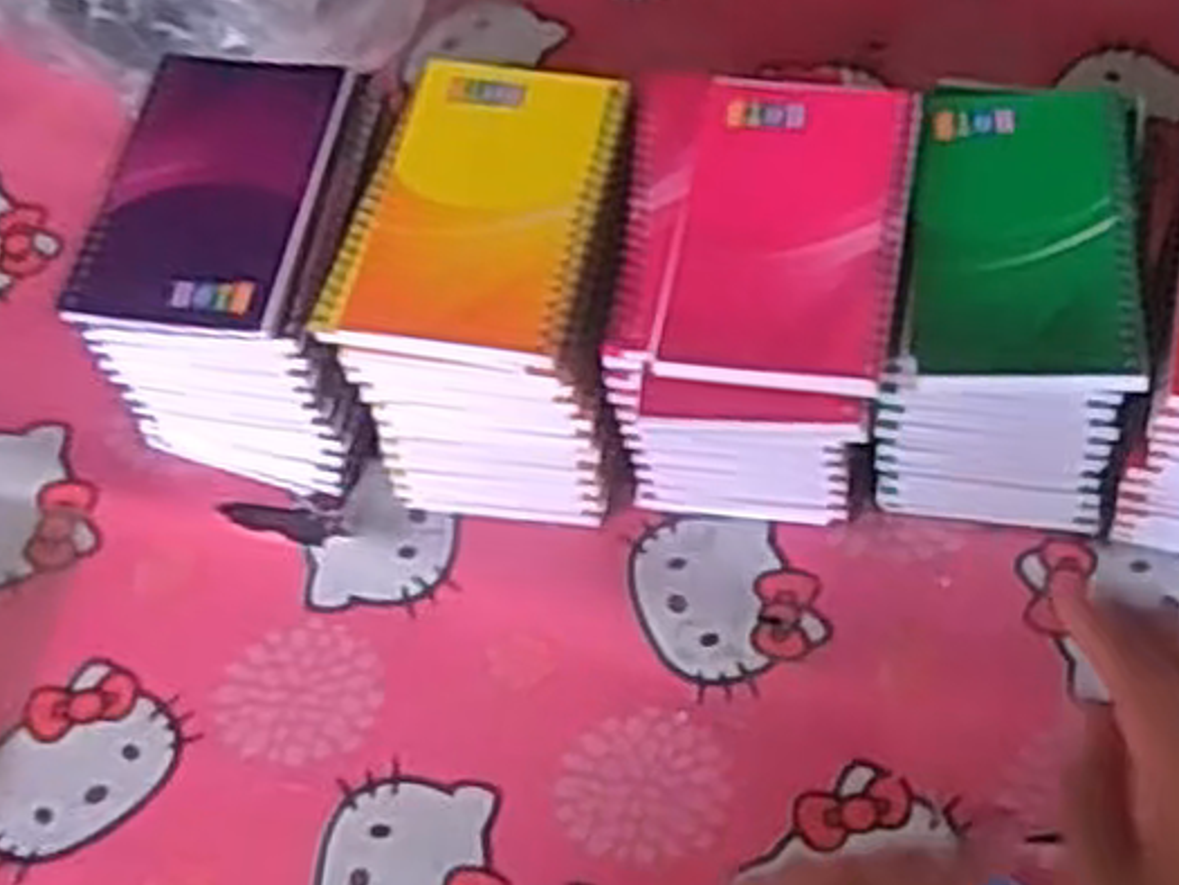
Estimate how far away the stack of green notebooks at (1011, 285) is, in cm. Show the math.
Edges: (1052, 90), (994, 528)
Real span: about 17.7 cm
Apparent span = sqrt((1052 - 994)^2 + (528 - 90)^2) = 442 px
Focal length: about 1570 px
Distance from the camera = focal length * real span / apparent span = 1570 * 17.7 / 442 = 62.9 cm
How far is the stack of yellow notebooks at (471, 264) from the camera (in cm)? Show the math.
Edges: (477, 62), (459, 519)
Real span: about 18.5 cm
Apparent span = sqrt((477 - 459)^2 + (519 - 62)^2) = 457 px
Distance from the camera = focal length * real span / apparent span = 1570 * 18.5 / 457 = 63.6 cm
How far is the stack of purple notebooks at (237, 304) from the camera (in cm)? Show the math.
Edges: (226, 61), (228, 477)
Real span: about 17.2 cm
Apparent span = sqrt((228 - 226)^2 + (477 - 61)^2) = 416 px
Distance from the camera = focal length * real span / apparent span = 1570 * 17.2 / 416 = 64.9 cm
